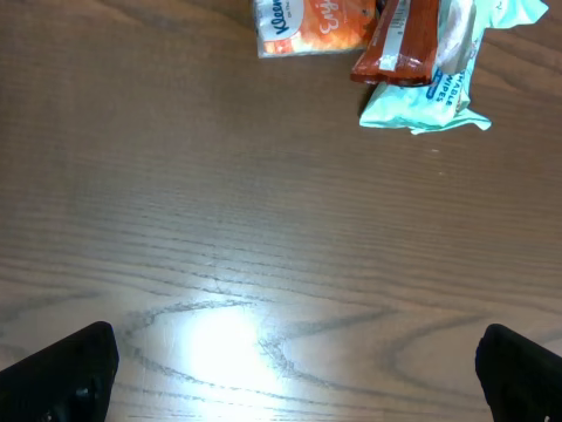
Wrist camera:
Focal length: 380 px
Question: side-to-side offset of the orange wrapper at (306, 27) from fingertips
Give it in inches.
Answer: Right 0.3 inches.

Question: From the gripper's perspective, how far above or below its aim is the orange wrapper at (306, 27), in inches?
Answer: Up 2.8 inches.

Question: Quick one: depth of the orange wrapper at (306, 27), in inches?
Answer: 8.7 inches.

